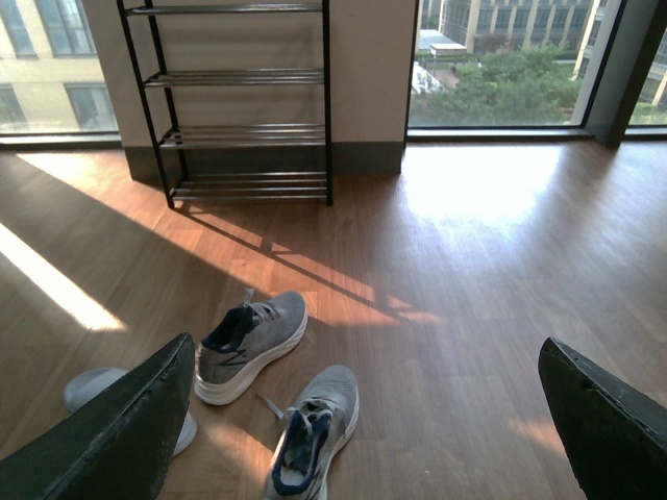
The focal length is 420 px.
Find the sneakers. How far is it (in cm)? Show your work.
Position in the image: (250, 343)
Edge pixels: (224, 317), (266, 365)
Span in the image = √((266 − 224)² + (365 − 317)²) = 64 px
Real span ≈ 11.1 cm
Distance = focal length × real span / span in the image = 420 × 11.1 / 64 = 72.8 cm
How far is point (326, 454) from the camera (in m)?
0.551
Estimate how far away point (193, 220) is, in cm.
120.4
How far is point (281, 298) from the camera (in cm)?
77.0
